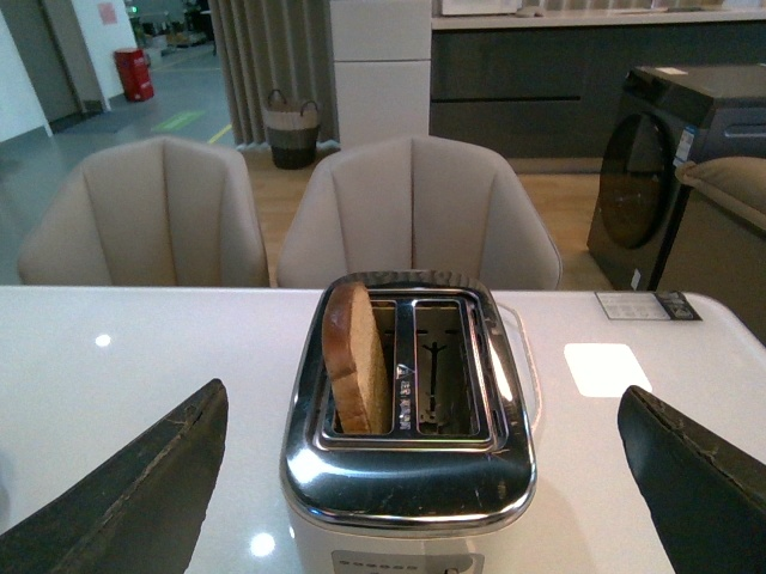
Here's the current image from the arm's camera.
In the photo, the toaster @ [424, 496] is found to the right of the gripper.
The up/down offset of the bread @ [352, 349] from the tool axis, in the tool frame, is 108mm down.
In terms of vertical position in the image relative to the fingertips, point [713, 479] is further down.
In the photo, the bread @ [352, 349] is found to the left of the gripper.
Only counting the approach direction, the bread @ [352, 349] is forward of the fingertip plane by 161mm.
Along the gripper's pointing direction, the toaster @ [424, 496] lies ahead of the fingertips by 86mm.
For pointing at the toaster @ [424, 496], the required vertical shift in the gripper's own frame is down.
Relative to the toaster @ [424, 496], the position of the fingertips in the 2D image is higher.
